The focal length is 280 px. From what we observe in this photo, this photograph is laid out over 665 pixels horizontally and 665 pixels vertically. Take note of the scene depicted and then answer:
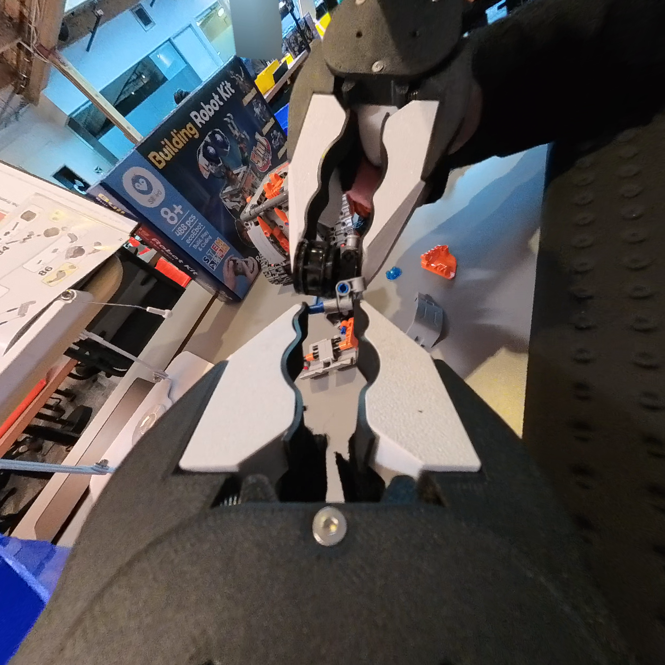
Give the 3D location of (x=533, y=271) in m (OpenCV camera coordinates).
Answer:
(0.158, -0.048, 0.220)

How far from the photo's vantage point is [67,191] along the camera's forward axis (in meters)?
0.339

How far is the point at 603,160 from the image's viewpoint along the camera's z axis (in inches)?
8.53

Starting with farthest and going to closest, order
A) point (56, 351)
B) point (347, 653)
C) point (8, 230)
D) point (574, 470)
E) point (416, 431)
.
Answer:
point (8, 230)
point (56, 351)
point (574, 470)
point (416, 431)
point (347, 653)

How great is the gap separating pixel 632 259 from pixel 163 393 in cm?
52.7

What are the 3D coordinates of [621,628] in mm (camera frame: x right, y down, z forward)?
(108, 111, 104)

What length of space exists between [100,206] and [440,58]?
396 mm

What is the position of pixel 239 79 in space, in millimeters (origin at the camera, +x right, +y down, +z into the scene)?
(-147, -399, 441)

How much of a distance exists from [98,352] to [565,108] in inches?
63.74

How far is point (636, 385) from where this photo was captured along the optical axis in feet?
0.453

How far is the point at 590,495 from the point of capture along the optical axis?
12.7 centimetres

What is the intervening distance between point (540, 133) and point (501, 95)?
0.056m

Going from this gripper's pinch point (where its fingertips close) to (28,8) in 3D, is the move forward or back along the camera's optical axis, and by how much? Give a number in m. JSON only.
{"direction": "forward", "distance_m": 3.717}

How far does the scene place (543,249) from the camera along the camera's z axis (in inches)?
8.36

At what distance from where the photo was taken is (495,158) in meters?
0.319

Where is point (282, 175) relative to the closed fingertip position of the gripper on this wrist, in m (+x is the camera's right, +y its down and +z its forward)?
(-0.059, -0.172, 0.180)

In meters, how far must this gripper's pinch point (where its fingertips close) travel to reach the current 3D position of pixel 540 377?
0.131

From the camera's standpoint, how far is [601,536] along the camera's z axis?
0.119 metres

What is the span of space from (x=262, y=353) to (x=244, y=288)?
1.315ft

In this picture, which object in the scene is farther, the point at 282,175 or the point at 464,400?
the point at 282,175

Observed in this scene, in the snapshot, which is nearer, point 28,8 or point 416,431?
point 416,431

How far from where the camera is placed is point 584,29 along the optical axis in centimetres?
19.4

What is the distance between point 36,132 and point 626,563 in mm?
8072

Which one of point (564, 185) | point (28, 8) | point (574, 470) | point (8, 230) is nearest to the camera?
point (574, 470)

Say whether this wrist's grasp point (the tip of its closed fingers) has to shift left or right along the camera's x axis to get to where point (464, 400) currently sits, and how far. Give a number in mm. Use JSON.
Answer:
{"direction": "right", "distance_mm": 37}

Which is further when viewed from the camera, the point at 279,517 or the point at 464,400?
the point at 464,400

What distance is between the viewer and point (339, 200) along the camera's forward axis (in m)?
0.196
